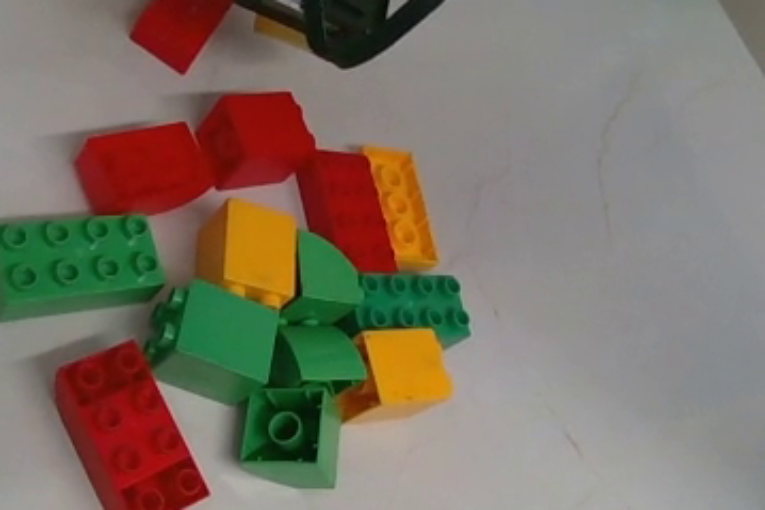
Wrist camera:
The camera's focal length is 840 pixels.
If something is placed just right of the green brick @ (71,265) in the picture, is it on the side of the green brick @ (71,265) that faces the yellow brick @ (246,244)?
yes
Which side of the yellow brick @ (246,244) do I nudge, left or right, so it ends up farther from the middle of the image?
right
